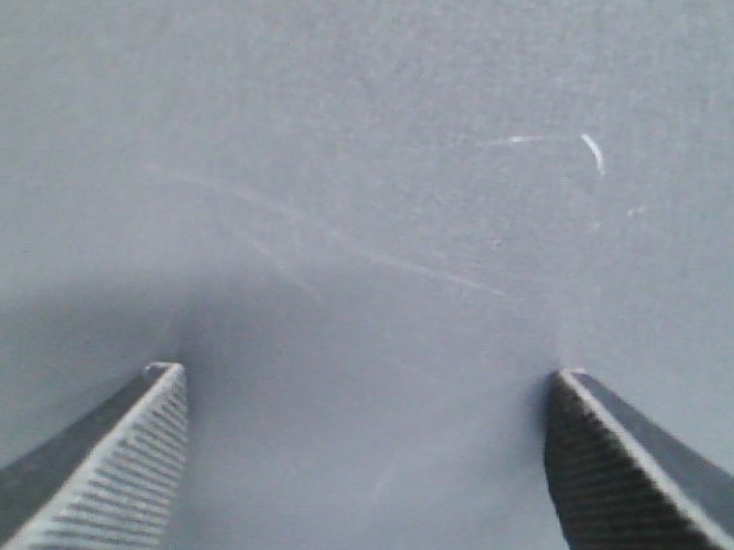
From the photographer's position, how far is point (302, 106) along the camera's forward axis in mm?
99

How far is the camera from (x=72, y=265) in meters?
0.11

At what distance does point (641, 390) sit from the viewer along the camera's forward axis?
0.12 m

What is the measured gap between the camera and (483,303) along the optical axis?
0.364 ft

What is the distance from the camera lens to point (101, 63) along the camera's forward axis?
95 millimetres

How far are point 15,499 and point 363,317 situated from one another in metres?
0.06

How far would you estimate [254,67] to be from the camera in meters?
0.10

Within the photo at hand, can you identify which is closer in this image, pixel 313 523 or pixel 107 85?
pixel 107 85

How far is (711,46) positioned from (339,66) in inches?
2.18

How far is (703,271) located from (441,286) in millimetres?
46

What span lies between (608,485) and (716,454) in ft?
0.17

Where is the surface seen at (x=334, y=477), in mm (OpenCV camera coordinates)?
(-6, 40, 132)

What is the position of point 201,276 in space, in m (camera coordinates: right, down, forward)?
(-0.027, 0.000, 0.107)

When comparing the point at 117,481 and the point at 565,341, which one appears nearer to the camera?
the point at 117,481

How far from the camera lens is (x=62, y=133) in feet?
0.33

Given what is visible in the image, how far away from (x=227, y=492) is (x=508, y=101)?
90mm

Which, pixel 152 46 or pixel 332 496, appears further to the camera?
pixel 332 496

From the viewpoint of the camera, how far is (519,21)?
0.309 ft

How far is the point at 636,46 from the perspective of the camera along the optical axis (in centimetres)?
9.6

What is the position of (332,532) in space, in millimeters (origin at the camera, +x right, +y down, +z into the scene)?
(-7, 54, 140)

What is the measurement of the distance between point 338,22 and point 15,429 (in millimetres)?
95
